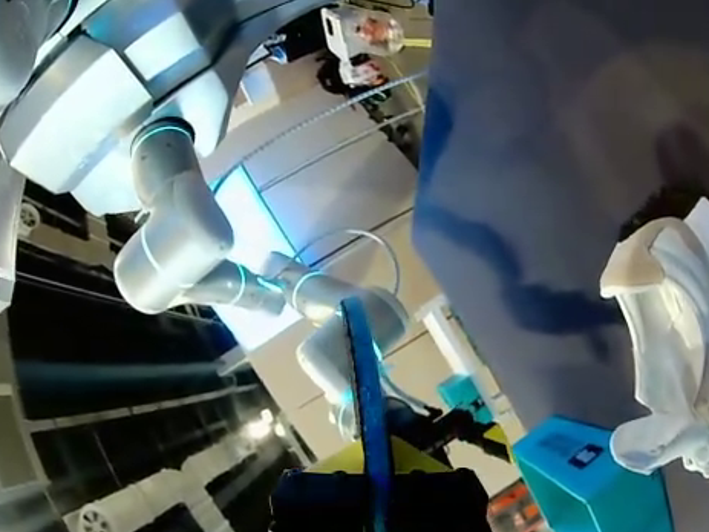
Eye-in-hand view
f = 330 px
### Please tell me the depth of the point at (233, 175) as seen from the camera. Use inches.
68.9 inches.

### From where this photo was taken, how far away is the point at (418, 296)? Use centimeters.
222.4 centimeters.

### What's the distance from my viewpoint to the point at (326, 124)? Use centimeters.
253.2 centimeters.

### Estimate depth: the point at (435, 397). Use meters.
2.117 meters.

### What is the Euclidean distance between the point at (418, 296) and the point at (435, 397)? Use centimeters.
73.9 centimeters.

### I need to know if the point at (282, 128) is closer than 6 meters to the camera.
Yep.

